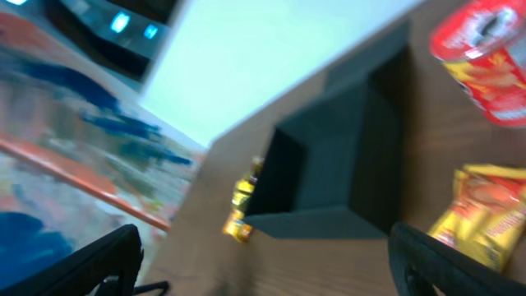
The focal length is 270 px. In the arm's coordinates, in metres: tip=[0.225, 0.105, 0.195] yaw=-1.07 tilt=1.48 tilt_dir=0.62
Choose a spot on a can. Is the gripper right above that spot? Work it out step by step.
Can: at (477, 45)
Going straight down, the gripper lands: below the image
Error right in the image ~ 0.130 m
Error up in the image ~ 0.149 m
Image right, in the arm's axes = (cos(yaw), sin(yaw)) = (cos(-1.07), sin(-1.07)) = (0.480, -0.877)
Image up, in the arm's axes = (-sin(yaw), cos(yaw)) = (0.877, 0.480)
Move = error right * image right + error up * image up = 0.130 * (0.480, -0.877) + 0.149 * (0.877, 0.480) = (0.193, -0.042) m
Goal = tip + move = (0.225, 0.105) + (0.193, -0.042) = (0.418, 0.063) m
Distance to move = sqrt(0.193**2 + (-0.042)**2) = 0.198 m
Lined up (within 0.02 m)? 0.198 >= 0.02, so no
